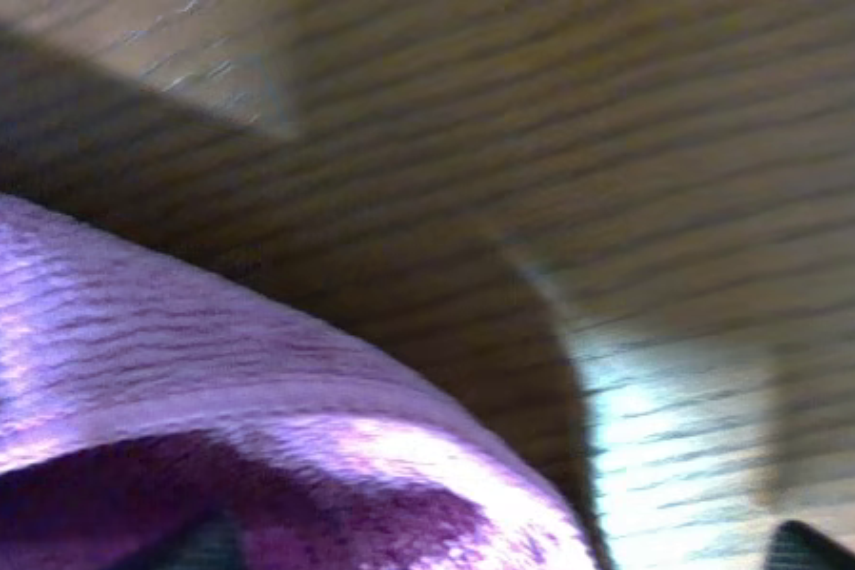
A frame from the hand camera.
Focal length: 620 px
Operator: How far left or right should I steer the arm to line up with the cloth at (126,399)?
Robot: 4.4 centimeters to the left.
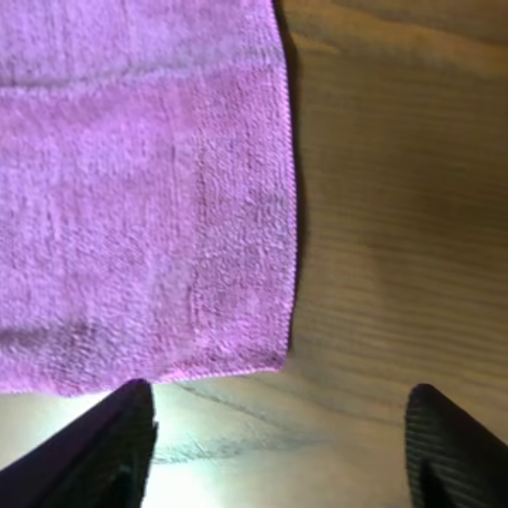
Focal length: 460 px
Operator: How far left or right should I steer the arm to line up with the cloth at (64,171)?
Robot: 10.5 centimeters to the left.
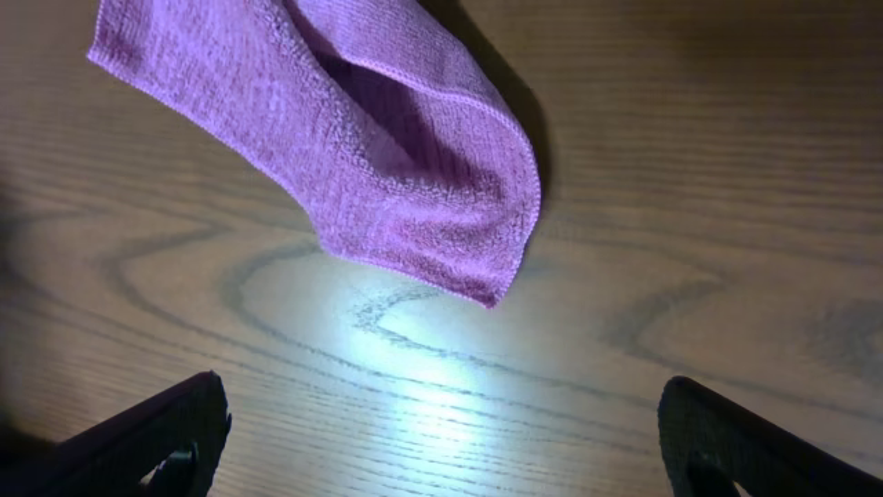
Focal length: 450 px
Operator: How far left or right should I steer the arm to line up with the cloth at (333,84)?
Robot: 4.8 centimeters to the left.
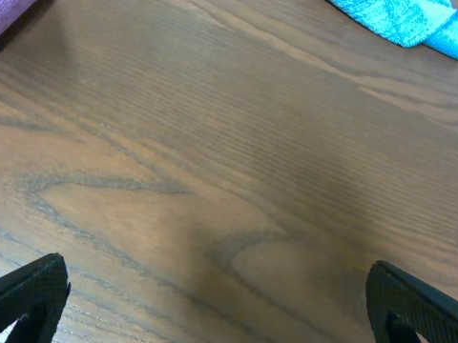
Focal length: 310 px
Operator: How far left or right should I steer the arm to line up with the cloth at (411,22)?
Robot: 21.9 centimeters to the right.
